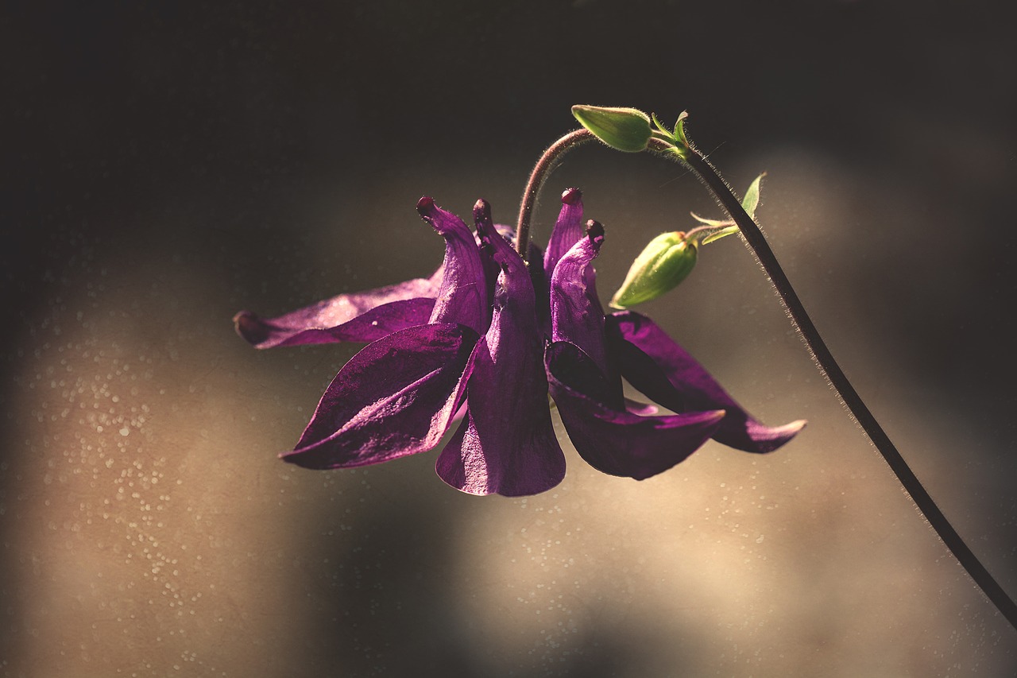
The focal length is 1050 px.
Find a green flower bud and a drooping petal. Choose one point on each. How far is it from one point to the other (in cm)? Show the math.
Green flower bud: at (657, 270), depth ≈ 10.0 cm
Drooping petal: at (505, 394), depth ≈ 8.8 cm
Difference across the image ≈ 1.8 cm
Depth difference = 10.0 - 8.8 = 1.2 cm
Straight-line distance = √(difference across the image² + depth difference²) = √(1.8² + 1.2²) = 2.2 cm
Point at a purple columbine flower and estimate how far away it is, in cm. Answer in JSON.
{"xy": [507, 368], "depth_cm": 8.9}
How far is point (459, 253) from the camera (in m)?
0.10
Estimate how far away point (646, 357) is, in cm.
9.5
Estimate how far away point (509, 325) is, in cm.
9.1
